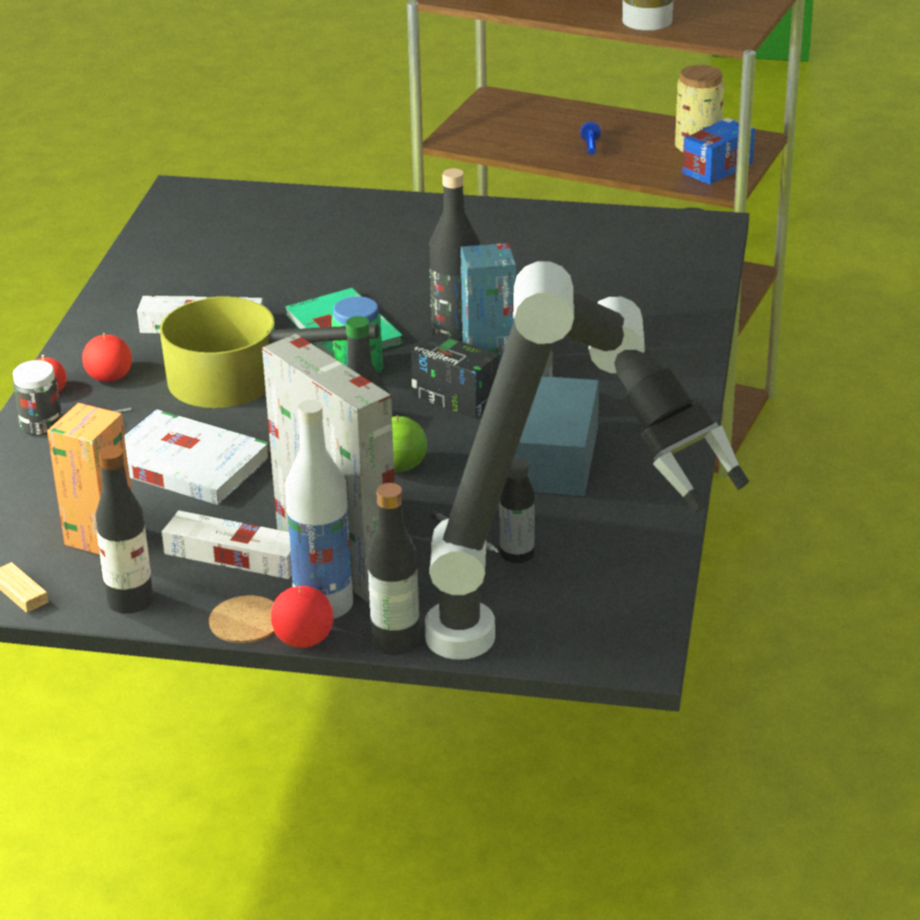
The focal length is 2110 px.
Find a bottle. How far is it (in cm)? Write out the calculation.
Location: (121, 538)
Opposite edges: (98, 532), (143, 526)
Span in the image = √((143 − 98)² + (532 − 526)²) = 45 px
Physical span ≈ 5.7 cm
Distance = focal length × physical span ÷ span in the image = 2110 × 5.7 ÷ 45 = 267.3 cm
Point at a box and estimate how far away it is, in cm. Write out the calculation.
Location: (228, 544)
Opposite edges: (224, 565), (233, 521)
Span in the image = √((233 − 224)² + (565 − 521)²) = 45 px
Physical span ≈ 6.0 cm
Distance = focal length × physical span ÷ span in the image = 2110 × 6.0 ÷ 45 = 281.3 cm
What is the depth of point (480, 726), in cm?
349.9
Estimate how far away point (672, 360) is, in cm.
322.3
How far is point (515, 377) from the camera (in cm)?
242.0
